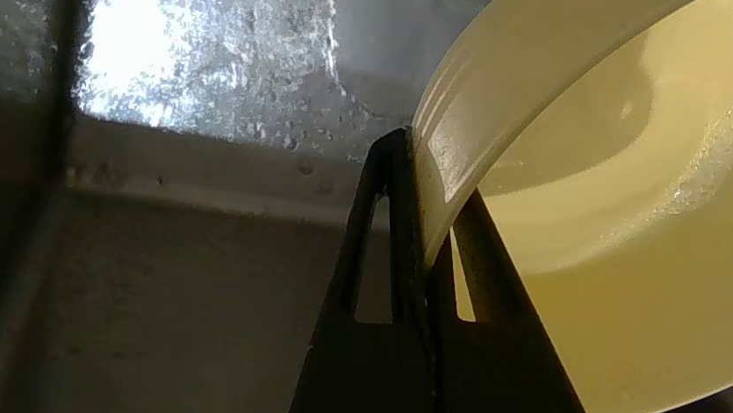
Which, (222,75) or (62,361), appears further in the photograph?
(222,75)

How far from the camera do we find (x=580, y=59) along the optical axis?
8.3cm

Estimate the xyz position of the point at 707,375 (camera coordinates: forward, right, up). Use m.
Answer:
(0.156, 0.091, -0.045)

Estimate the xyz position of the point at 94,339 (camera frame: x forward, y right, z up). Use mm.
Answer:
(296, -139, -68)

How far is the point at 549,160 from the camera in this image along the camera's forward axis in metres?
0.165

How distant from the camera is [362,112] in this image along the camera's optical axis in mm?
442

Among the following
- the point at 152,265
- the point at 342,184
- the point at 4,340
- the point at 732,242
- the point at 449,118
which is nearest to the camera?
the point at 449,118

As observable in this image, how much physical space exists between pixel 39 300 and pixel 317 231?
19.5 centimetres

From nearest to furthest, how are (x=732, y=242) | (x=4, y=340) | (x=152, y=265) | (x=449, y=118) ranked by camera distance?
(x=449, y=118), (x=732, y=242), (x=4, y=340), (x=152, y=265)

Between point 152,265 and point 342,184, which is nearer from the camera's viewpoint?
point 152,265

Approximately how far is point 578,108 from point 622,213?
0.128 ft

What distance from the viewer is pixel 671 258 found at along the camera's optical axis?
0.169m

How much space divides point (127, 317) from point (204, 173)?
13.0 centimetres

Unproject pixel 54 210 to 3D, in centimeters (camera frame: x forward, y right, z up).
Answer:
(35.3, -19.2, -0.2)

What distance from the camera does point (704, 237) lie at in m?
0.165

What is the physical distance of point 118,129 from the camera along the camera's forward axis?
38.1 cm

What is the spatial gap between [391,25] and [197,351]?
0.834 ft

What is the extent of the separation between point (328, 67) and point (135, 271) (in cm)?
19.1

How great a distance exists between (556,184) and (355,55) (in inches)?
10.74

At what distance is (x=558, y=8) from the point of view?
98mm

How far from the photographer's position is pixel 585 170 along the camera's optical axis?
0.168 m

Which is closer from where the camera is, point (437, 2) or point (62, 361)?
point (62, 361)

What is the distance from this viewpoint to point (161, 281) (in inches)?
13.47
